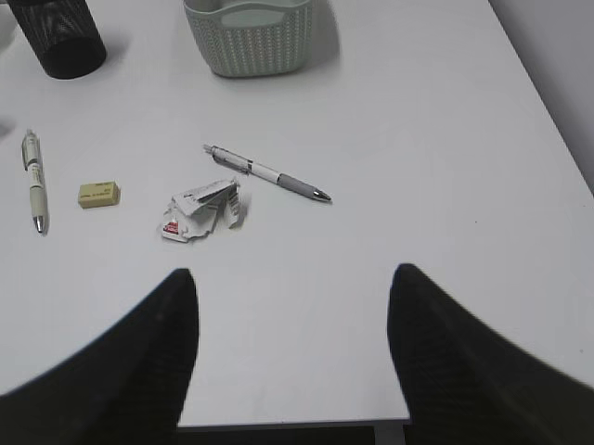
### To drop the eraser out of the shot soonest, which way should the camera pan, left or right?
right

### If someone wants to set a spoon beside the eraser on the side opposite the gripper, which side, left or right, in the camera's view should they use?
left

